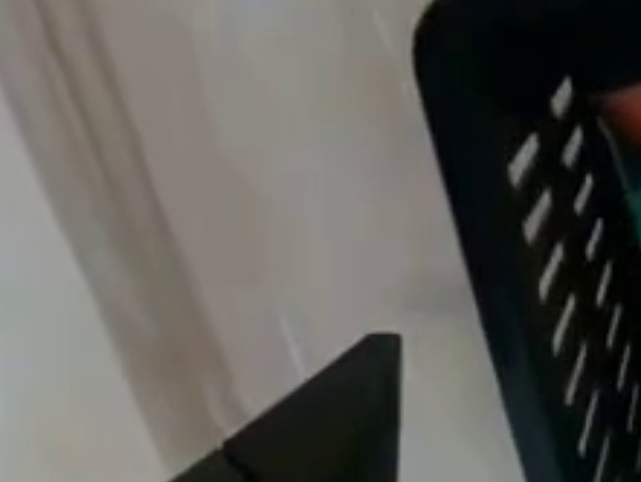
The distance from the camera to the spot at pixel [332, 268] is 16.0 cm.
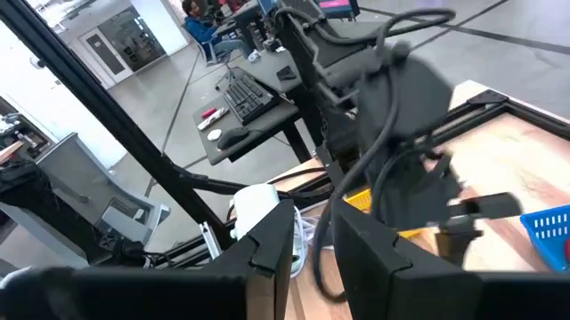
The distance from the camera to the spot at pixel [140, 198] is 164.6 cm.
